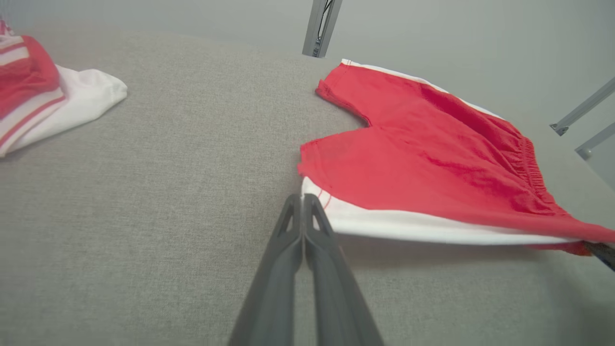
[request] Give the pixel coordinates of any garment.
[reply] (423,158)
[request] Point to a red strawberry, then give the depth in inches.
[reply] Not in this picture.
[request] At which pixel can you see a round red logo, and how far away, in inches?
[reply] Not in this picture.
